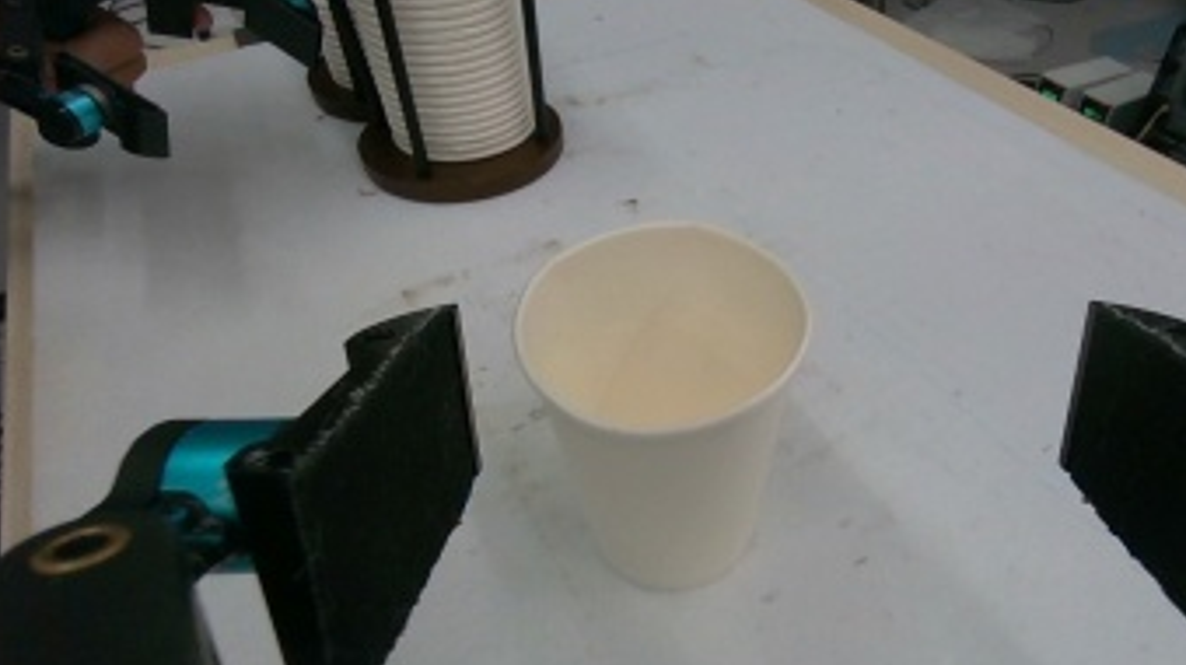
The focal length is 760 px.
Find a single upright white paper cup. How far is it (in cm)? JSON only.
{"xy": [662, 397], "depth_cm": 23.8}
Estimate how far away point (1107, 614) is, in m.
0.23
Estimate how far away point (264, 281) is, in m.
0.34
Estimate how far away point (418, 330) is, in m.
0.09
